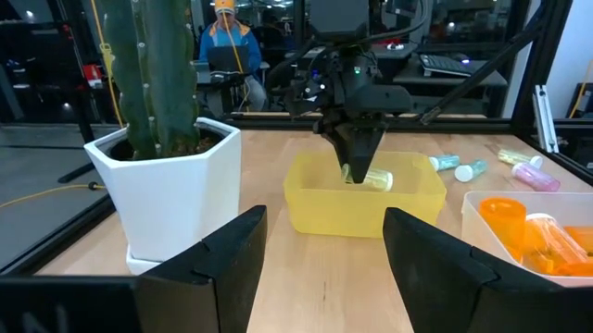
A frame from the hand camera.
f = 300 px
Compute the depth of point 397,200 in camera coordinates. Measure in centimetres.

About 33.7 cm.

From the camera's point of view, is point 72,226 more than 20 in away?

no

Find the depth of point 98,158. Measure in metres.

The depth is 0.255 m.

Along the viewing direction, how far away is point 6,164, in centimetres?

Roughly 278.1 cm.

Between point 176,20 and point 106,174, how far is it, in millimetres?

Around 142 mm.

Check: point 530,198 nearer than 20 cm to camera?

no

